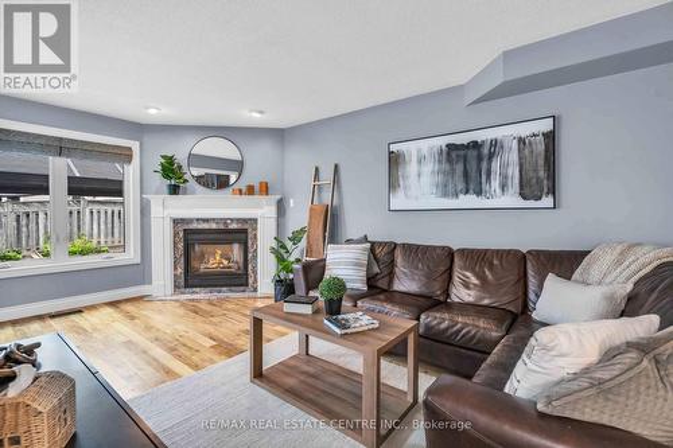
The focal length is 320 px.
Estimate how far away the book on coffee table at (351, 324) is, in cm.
183.6
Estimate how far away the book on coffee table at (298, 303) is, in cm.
209.4
